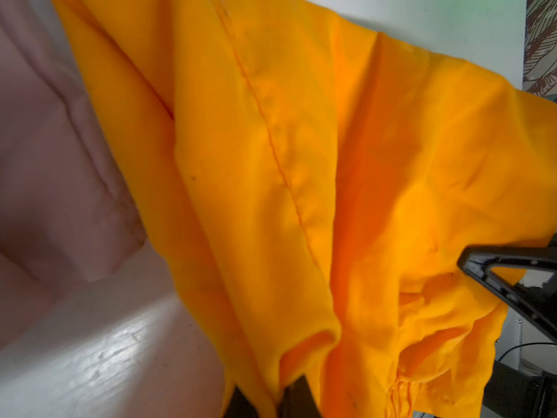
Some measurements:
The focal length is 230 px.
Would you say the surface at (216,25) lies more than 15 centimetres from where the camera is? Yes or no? No.
